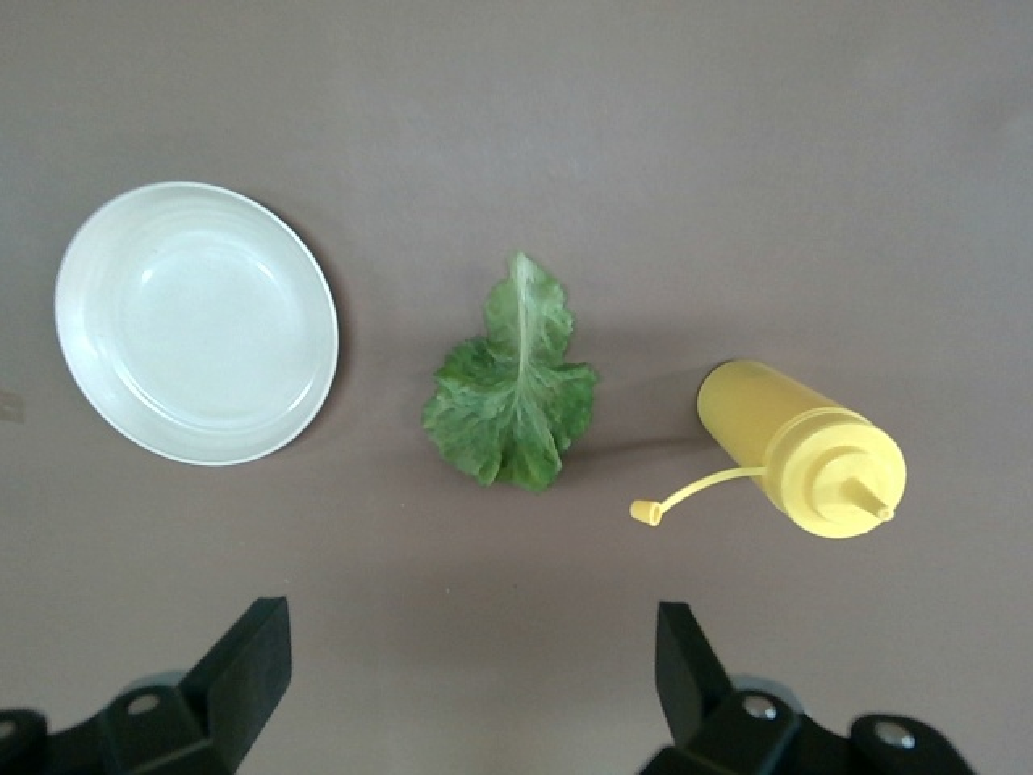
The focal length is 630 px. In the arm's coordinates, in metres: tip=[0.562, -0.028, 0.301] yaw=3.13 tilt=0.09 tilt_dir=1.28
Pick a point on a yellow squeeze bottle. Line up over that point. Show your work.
Yellow squeeze bottle: pixel (823, 464)
Spot straight below the gripper: (511, 392)
Gap right in the image ≈ 0.153 m
Gap up in the image ≈ -0.004 m
Image right, in the arm's axes = (cos(yaw), sin(yaw)) = (cos(3.13), sin(3.13)) = (-1.000, 0.012)
Image up, in the arm's axes = (-sin(yaw), cos(yaw)) = (-0.012, -1.000)
Move = gap right × image right + gap up × image up = 0.153 × (-1.000, 0.012) + (-0.004) × (-0.012, -1.000) = (-0.153, 0.006) m
Goal = tip + move = (0.562, -0.028) + (-0.153, 0.006) = (0.409, -0.022) m
Length of the move = √((-0.153)² + 0.006²) = 0.153 m
Already lined up (within 0.02 m)? 0.153 ≥ 0.02, so no
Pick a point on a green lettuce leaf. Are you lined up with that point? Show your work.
Green lettuce leaf: pixel (510, 407)
Spot straight below the gripper: (511, 392)
Gap right in the image ≈ -0.001 m
Gap up in the image ≈ -0.011 m
Image right, in the arm's axes = (cos(yaw), sin(yaw)) = (cos(3.13), sin(3.13)) = (-1.000, 0.012)
Image up, in the arm's axes = (-sin(yaw), cos(yaw)) = (-0.012, -1.000)
Move = gap right × image right + gap up × image up = -0.001 × (-1.000, 0.012) + (-0.011) × (-0.012, -1.000) = (0.001, 0.011) m
Goal = tip + move = (0.562, -0.028) + (0.001, 0.011) = (0.563, -0.017) m
Length of the move = √(0.001² + 0.011²) = 0.011 m
Lined up (within 0.02 m)? 0.011 < 0.02, so yes
